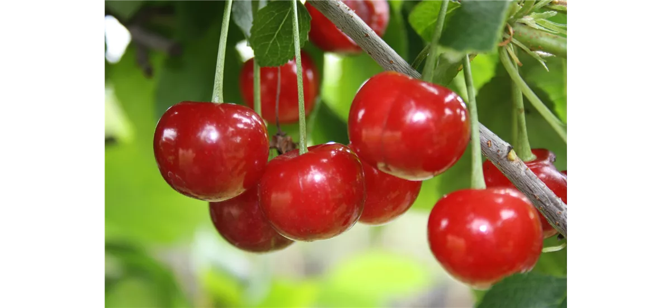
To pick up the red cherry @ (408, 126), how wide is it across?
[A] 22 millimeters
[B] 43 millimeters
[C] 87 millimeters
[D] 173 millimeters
[A]
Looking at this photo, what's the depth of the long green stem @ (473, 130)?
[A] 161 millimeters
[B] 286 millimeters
[A]
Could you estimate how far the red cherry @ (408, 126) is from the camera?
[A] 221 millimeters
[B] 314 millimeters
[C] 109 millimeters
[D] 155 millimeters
[D]
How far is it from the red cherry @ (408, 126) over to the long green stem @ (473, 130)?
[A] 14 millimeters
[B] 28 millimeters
[A]
